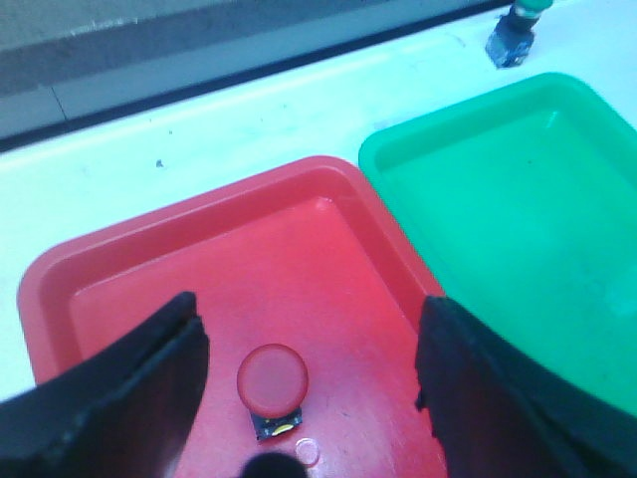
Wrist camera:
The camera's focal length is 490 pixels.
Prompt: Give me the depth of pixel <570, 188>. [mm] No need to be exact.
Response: ~452 mm

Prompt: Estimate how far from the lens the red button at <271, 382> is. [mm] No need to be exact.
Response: ~259 mm

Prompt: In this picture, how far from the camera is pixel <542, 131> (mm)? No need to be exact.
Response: ~488 mm

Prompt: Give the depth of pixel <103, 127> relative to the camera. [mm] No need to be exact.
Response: ~437 mm

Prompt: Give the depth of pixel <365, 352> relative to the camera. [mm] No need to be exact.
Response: ~351 mm

